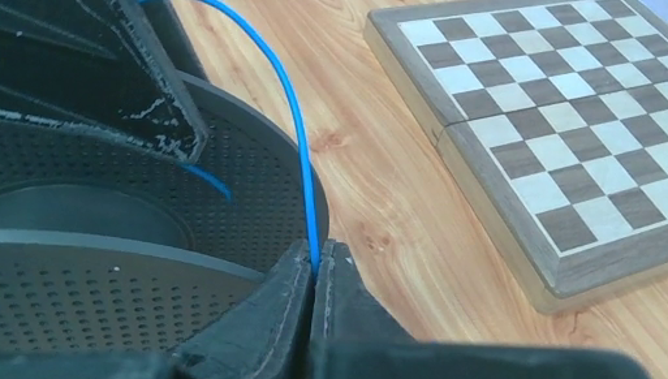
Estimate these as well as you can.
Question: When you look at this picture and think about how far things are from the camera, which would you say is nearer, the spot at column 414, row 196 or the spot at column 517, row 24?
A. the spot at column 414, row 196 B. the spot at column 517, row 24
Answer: A.

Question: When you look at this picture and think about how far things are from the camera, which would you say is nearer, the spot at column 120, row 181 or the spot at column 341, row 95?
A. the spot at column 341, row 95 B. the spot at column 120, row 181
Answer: B.

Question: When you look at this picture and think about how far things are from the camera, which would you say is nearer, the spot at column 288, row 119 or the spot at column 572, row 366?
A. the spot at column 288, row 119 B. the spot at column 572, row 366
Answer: B.

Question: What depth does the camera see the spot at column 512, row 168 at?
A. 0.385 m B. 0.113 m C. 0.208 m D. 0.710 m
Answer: A.

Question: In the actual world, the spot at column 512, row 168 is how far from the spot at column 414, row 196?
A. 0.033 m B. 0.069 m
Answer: B.

